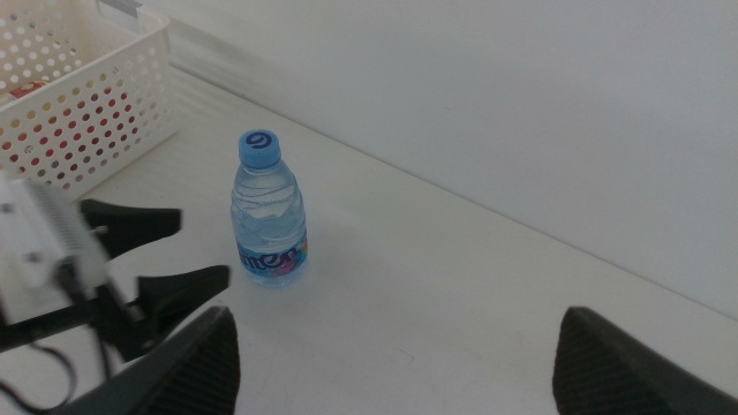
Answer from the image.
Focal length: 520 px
How far does the dustbin at <81, 98> lie from the point of view of this shot? In cm, please. -> 51.5 centimetres
How much farther into the scene does the spot at pixel <53, 342> lie than the spot at pixel <61, 241>? In cm, please. -> 17.7 centimetres
What's the camera depth reading for the spot at pixel <134, 68>? In cm, please. -> 55.4 centimetres
For the spot at pixel <599, 133> and the spot at pixel <362, 206>, which is farther from the camera? -> the spot at pixel <362, 206>
The spot at pixel <473, 310> or the bottle at <268, 216>, which one's closer? -> the bottle at <268, 216>
Let me check the distance from the dustbin at <81, 98> to the spot at pixel <599, 133>. In cm, please. -> 49.9 centimetres
